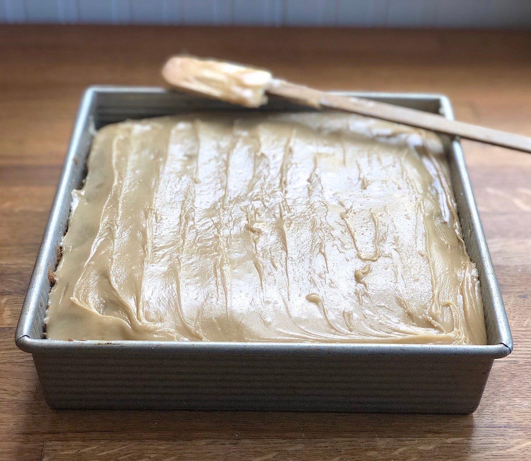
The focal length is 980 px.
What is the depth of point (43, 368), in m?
0.493
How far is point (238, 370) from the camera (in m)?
0.493
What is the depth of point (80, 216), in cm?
57.3
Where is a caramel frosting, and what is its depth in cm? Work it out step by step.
Pixel: (265, 233)
Opposite edges: (68, 233), (459, 237)
Span in pixels = sqrt((459 - 68)^2 + (237 - 233)^2) = 391 px
Real span ≈ 22.3 cm
Depth = focal length * real span / span in pixels = 980 * 22.3 / 391 = 55.9 cm
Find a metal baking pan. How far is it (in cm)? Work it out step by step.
Pixel: (253, 362)
Opposite edges: (30, 283), (506, 354)
Span in pixels = sqrt((506 - 30)^2 + (354 - 283)^2) = 481 px
Real span ≈ 24.7 cm
Depth = focal length * real span / span in pixels = 980 * 24.7 / 481 = 50.3 cm
